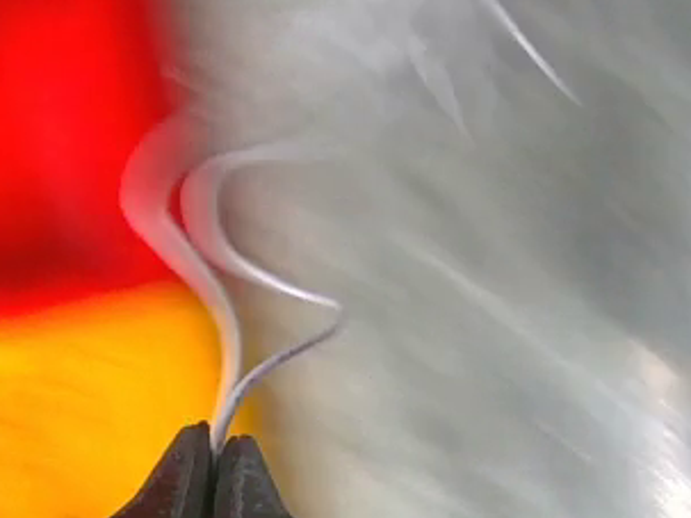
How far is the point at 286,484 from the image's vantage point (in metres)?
0.30

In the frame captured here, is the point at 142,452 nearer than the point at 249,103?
No

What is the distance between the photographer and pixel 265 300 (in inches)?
11.55

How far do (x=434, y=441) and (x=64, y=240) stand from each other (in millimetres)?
158

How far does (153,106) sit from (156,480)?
168 mm

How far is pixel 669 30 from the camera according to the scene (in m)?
0.23

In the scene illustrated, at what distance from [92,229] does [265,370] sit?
3.41 inches

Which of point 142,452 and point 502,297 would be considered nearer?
point 502,297

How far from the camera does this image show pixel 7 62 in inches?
13.05

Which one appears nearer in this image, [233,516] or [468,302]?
[233,516]

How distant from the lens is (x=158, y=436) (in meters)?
0.32

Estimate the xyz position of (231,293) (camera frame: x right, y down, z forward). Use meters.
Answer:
(-0.039, 0.012, 0.299)

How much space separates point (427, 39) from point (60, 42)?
13.8cm

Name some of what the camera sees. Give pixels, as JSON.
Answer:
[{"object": "white cable", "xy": [231, 361]}]

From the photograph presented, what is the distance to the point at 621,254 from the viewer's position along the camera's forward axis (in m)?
0.24

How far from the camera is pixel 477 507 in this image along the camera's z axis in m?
0.27

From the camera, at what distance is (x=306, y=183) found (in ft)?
0.92

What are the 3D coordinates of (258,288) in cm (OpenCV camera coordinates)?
(-2.9, 1.0, 29.4)
